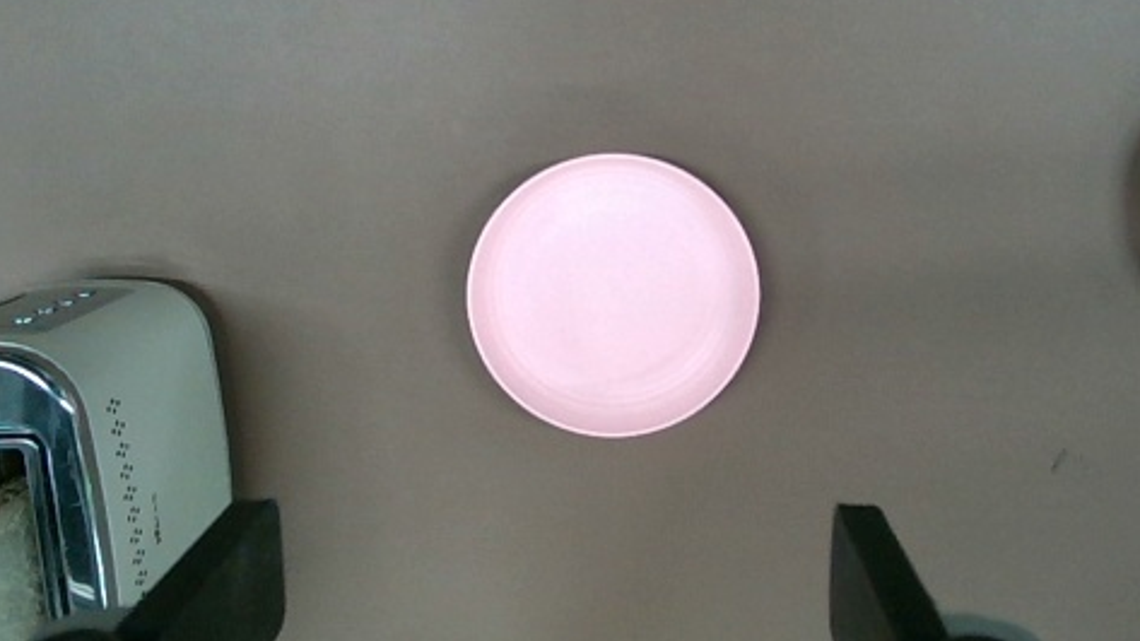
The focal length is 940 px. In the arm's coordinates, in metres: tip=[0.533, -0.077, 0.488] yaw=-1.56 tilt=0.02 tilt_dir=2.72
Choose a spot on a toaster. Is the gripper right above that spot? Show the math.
Toaster: at (42, 439)
Going straight down, the gripper lands at: (608, 220)
Offset right in the image ≈ -0.302 m
Offset up in the image ≈ -0.091 m
Image right, in the arm's axes = (cos(yaw), sin(yaw)) = (cos(-1.56), sin(-1.56)) = (0.011, -1.000)
Image up, in the arm's axes = (-sin(yaw), cos(yaw)) = (1.000, 0.011)
Move = offset right × image right + offset up × image up = -0.302 × (0.011, -1.000) + (-0.091) × (1.000, 0.011) = (-0.094, 0.301) m
New position = tip + move = (0.533, -0.077) + (-0.094, 0.301) = (0.439, 0.224) m
Length of the move = √((-0.094)² + 0.301²) = 0.315 m
Lined up (within 0.02 m)? 0.315 ≥ 0.02, so no
